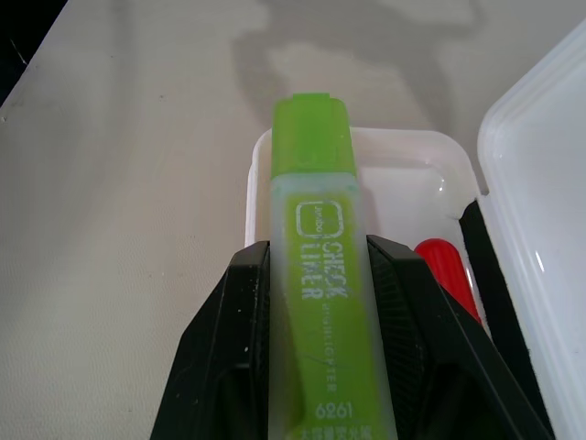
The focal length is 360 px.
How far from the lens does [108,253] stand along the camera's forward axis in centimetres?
13.6

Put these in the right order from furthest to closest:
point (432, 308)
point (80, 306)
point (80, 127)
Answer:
point (80, 127) → point (80, 306) → point (432, 308)

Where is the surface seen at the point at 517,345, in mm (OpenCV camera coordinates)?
(78, 42, 121)

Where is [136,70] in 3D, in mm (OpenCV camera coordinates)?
(-77, -76, 181)

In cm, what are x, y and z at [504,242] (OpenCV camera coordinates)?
(7.7, 0.8, 12.7)

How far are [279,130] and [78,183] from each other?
0.094 meters

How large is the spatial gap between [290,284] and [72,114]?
0.482ft

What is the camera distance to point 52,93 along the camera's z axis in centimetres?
17.2

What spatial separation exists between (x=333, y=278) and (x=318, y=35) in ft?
0.549

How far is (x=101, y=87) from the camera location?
175 millimetres

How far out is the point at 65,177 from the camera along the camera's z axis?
15.0cm

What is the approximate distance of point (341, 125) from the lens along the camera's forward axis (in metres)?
0.110

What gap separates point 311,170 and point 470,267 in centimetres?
8.6

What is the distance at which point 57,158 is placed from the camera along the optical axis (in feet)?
0.505

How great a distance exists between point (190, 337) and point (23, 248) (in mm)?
110

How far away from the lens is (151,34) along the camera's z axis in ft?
0.637

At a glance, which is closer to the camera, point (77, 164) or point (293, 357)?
point (293, 357)

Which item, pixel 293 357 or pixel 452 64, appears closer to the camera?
pixel 293 357

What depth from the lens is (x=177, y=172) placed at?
0.154 meters

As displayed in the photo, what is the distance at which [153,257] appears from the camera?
0.447ft

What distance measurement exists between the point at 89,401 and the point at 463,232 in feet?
0.488

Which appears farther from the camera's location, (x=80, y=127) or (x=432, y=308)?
(x=80, y=127)

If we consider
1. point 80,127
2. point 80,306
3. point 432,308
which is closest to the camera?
point 432,308
